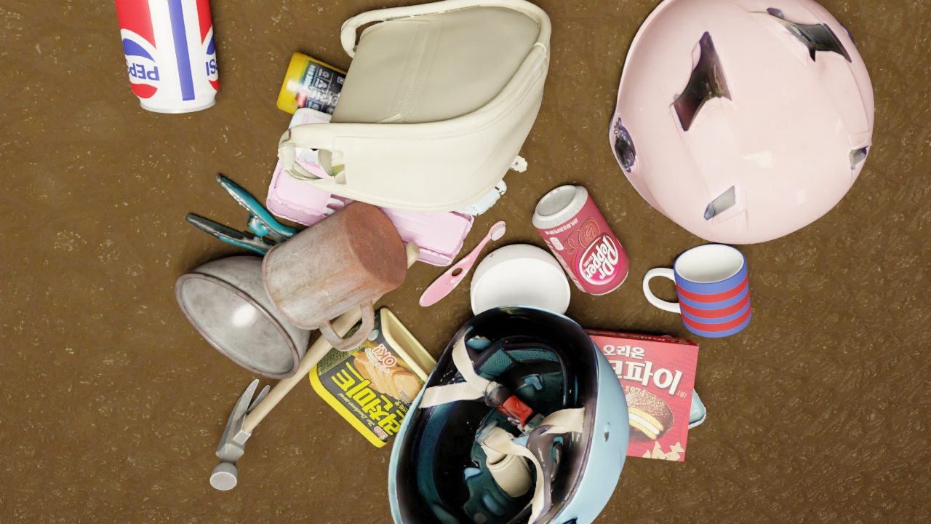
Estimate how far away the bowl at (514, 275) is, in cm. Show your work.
Opposite edges: (470, 283), (570, 284)
Actual span ≈ 10.8 cm
Apparent span = √((570 - 470)² + (284 - 283)²) = 100 px
Focal length ≈ 670 px
Distance = focal length × actual span / apparent span = 670 × 10.8 / 100 = 72.4 cm
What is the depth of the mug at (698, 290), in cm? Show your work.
Opposite edges: (642, 290), (749, 290)
Actual span ≈ 12.1 cm
Apparent span = 749 - 642 = 107 px
Distance = focal length × actual span / apparent span = 670 × 12.1 / 107 = 75.8 cm
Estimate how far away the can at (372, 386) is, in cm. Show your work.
Opposite edges: (416, 338), (339, 415)
Actual span ≈ 12.3 cm
Apparent span = √((416 - 339)² + (415 - 338)²) = 109 px
Distance = focal length × actual span / apparent span = 670 × 12.3 / 109 = 75.6 cm
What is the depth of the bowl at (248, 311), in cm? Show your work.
Opposite edges: (207, 262), (284, 378)
Actual span ≈ 14.1 cm
Apparent span = √((284 - 207)² + (378 - 262)²) = 139 px
Distance = focal length × actual span / apparent span = 670 × 14.1 / 139 = 68.0 cm
